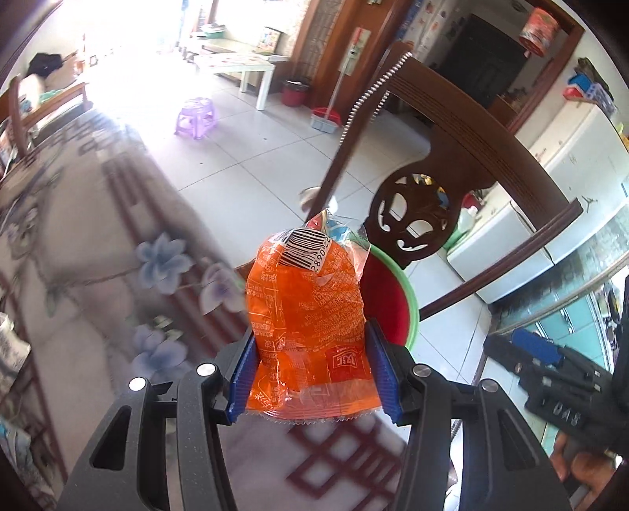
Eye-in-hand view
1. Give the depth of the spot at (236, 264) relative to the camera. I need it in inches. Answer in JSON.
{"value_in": 39.7}
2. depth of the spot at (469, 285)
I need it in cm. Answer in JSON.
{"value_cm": 36.9}
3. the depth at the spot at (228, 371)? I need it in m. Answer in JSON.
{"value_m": 0.074}
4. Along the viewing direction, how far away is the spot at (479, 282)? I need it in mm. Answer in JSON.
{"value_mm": 351}
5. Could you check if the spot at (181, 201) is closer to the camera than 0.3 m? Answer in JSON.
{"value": true}
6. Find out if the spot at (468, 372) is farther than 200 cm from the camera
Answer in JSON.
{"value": false}
